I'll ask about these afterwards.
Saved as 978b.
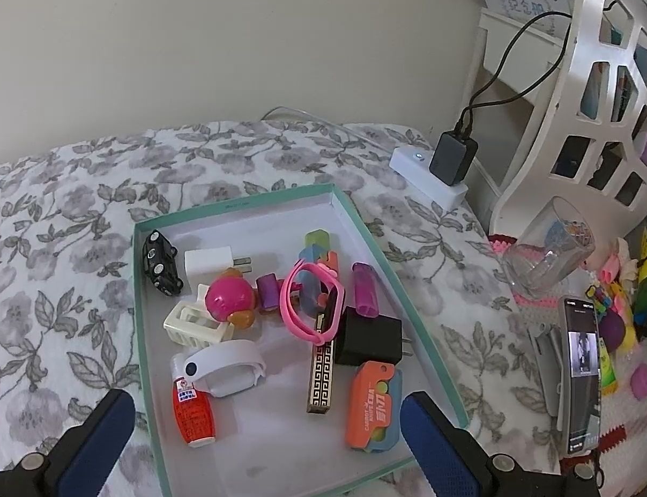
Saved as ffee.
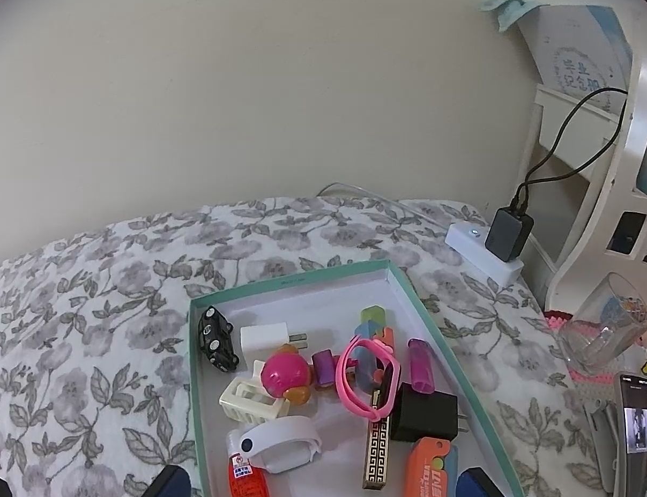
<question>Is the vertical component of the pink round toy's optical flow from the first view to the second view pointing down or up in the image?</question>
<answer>down</answer>
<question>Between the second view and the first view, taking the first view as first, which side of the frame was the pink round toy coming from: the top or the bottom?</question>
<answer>the top</answer>
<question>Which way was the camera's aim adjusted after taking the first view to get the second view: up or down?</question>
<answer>up</answer>
